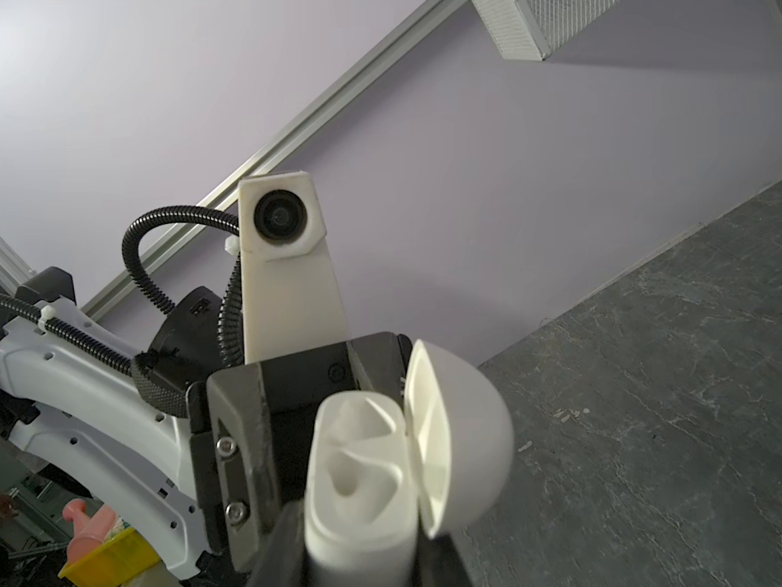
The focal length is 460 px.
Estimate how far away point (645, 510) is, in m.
0.34
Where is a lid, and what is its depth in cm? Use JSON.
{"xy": [455, 411], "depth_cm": 8.4}
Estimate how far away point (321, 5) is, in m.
0.55
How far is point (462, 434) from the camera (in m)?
0.08
